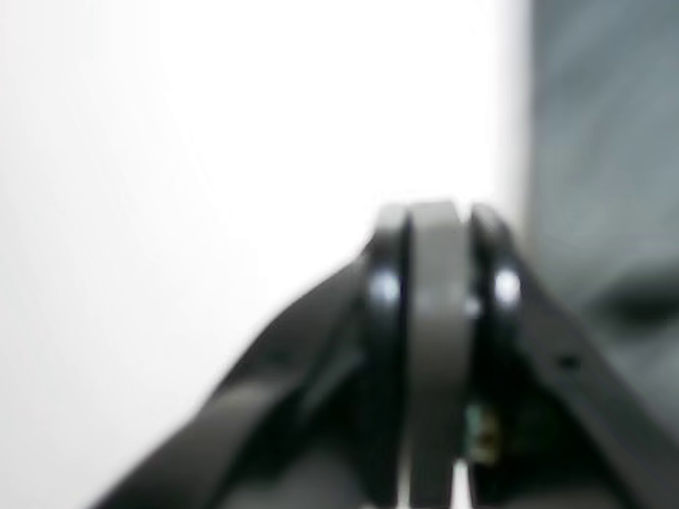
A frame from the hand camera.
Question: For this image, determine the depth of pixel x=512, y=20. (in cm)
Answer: It's 18.7 centimetres away.

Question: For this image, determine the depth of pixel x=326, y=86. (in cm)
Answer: It's 19.5 centimetres away.

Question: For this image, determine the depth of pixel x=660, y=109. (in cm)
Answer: It's 17.9 centimetres away.

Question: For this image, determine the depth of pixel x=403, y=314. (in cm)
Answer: It's 9.7 centimetres away.

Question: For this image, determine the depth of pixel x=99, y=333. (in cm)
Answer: It's 20.4 centimetres away.

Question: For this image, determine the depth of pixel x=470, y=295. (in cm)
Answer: It's 9.6 centimetres away.

